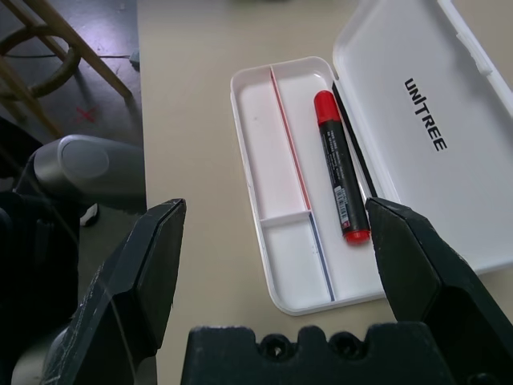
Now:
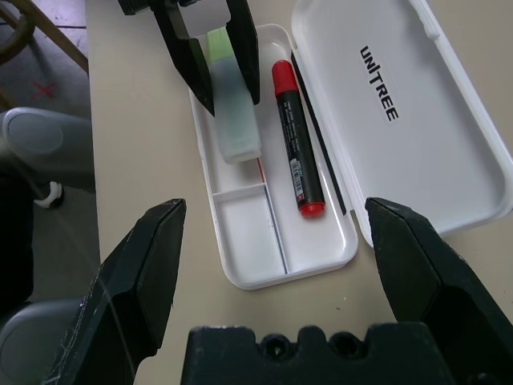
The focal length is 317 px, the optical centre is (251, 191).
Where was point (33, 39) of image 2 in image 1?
[77, 69]
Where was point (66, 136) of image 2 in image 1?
[112, 161]
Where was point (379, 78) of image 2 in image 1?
[425, 109]
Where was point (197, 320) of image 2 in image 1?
hidden
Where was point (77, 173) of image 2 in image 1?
[123, 196]
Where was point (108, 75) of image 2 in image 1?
[159, 107]
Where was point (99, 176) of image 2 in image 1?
[151, 201]
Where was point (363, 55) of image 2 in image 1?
[408, 87]
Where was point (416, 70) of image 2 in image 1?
[465, 102]
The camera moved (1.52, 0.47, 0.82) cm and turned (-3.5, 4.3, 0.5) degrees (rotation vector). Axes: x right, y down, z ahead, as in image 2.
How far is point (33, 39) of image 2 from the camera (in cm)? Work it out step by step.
Same point in image 1: (77, 69)
Lens distortion: small
Without the rotation = (77, 69) rotated by (3.5, -4.3, -0.5) degrees = (38, 42)
Parallax in x = 38 − 33 = 5 px, too small to triangulate
Depth ≈ 122.0 cm
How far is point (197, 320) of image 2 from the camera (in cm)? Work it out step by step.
Same point in image 1: hidden, so can't triangulate
Depth ≈ 19.9 cm
